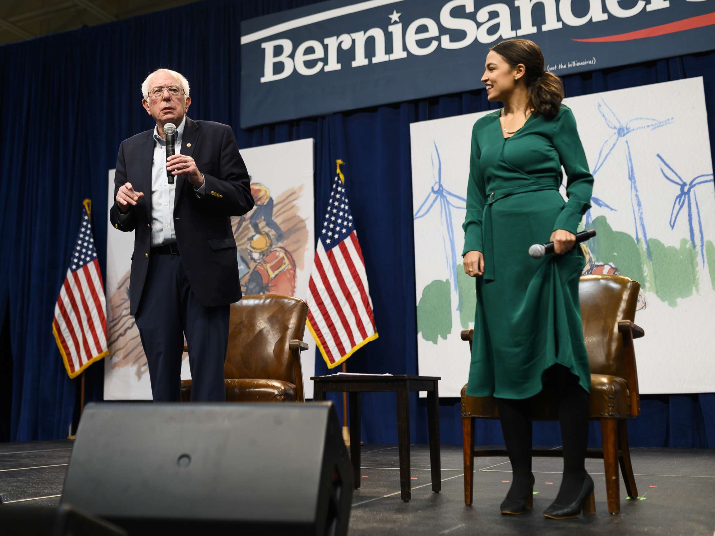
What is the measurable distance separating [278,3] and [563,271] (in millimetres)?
4468

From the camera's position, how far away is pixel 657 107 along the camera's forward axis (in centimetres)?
440

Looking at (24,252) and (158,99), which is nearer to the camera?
(158,99)

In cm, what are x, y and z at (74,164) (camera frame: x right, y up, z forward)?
(-245, 90, 620)

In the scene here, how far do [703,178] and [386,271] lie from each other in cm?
204

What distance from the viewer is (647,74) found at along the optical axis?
454cm

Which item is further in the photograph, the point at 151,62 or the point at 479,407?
the point at 151,62

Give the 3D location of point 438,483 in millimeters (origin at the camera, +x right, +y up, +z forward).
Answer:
(277, -736, 2469)

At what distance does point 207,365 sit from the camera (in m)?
2.05

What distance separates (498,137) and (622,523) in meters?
1.09

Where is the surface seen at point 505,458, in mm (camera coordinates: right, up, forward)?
(738, -951, 3610)

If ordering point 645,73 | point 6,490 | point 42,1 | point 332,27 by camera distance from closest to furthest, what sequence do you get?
point 6,490
point 645,73
point 332,27
point 42,1

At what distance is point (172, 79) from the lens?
2.22 metres

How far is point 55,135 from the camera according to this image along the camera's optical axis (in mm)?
6326

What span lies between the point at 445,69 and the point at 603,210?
1.45m

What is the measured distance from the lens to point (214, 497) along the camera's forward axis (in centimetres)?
102

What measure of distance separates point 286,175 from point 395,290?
119 cm

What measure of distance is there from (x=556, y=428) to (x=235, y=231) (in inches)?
105

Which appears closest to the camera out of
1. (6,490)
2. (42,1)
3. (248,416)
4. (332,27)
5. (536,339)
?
(248,416)

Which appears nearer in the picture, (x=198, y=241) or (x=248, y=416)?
(x=248, y=416)

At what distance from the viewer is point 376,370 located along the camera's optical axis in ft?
16.1

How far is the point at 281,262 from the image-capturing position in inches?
205

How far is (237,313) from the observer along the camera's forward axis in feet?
10.7
